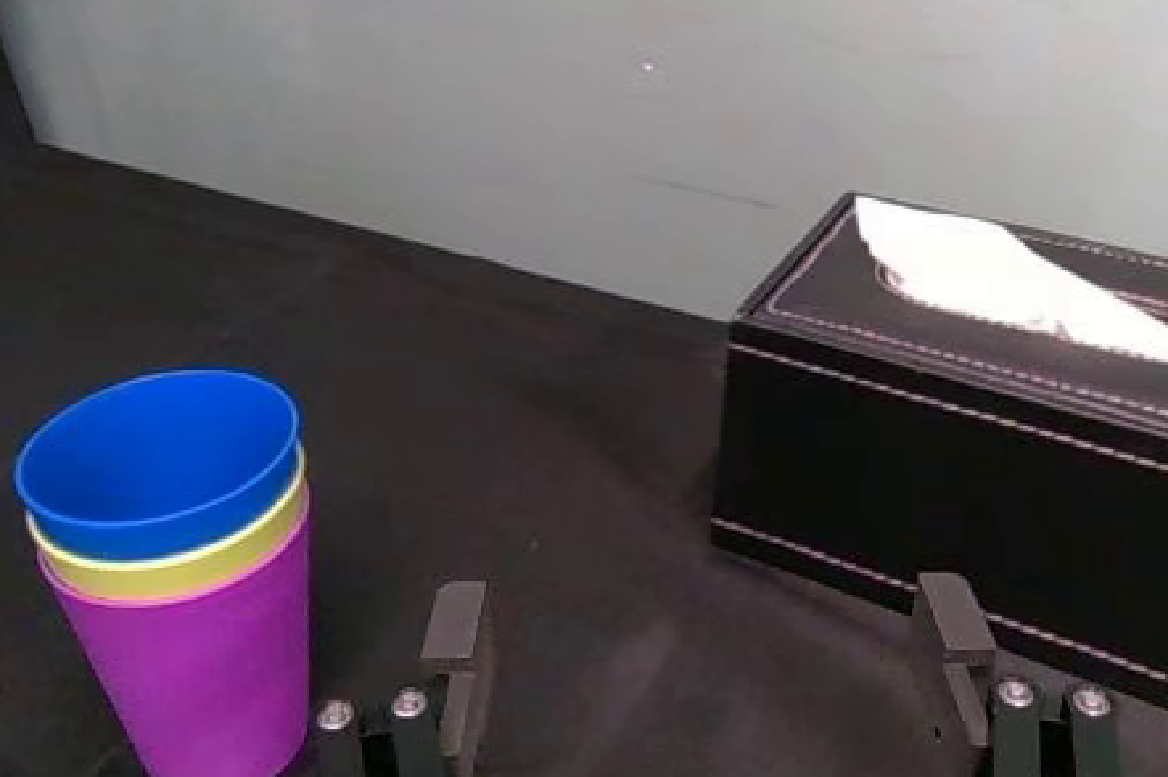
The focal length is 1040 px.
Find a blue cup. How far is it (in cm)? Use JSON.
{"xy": [159, 461], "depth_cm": 28.2}
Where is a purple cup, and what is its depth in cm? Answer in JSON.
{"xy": [194, 683], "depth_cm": 24.8}
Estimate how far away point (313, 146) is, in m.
0.964
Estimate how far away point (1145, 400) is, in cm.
29.9
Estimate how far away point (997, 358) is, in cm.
31.8
